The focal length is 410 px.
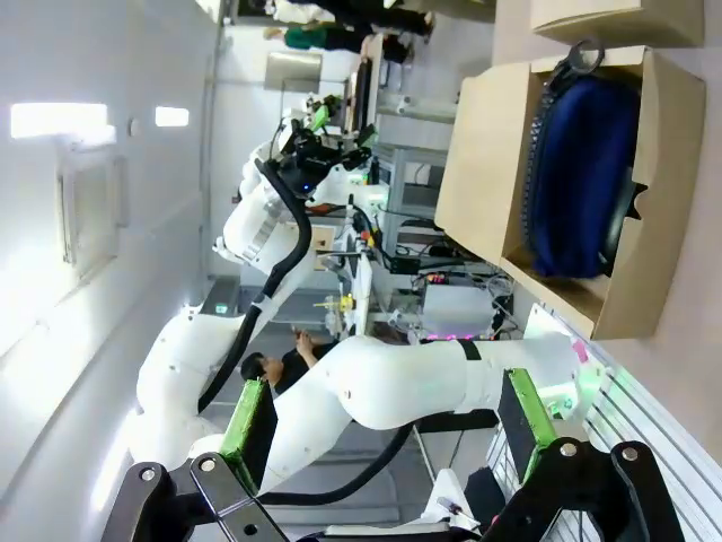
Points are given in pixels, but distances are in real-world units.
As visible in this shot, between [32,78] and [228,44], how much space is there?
3.062m

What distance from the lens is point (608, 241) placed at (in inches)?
15.78

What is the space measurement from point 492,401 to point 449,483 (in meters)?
0.344

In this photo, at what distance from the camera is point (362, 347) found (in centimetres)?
58.8

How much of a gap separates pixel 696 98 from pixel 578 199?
0.184 metres

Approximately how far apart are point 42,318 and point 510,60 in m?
2.595

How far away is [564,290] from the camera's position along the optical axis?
0.445 meters

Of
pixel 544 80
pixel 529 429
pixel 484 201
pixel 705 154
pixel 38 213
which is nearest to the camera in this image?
pixel 529 429

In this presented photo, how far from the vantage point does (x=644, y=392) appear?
479mm

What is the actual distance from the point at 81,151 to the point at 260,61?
2.658m

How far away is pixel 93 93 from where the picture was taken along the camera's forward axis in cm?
220.7

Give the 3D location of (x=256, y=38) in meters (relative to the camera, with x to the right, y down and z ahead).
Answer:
(-1.209, -2.770, 4.096)

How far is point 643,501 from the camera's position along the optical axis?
0.070 meters

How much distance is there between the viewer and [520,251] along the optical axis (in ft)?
1.674

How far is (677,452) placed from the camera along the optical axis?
0.401 metres

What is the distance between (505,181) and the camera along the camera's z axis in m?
0.493

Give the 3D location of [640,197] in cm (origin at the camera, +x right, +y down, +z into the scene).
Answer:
(27.2, -8.1, 33.4)

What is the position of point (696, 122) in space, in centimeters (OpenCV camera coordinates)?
(33.3, -15.6, 29.1)

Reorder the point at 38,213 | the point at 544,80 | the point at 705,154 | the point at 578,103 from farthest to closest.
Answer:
the point at 38,213 > the point at 544,80 > the point at 578,103 > the point at 705,154

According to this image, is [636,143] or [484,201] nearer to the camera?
[636,143]

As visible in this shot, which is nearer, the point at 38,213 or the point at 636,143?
the point at 636,143

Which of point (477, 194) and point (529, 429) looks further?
point (477, 194)

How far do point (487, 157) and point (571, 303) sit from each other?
9.45 inches
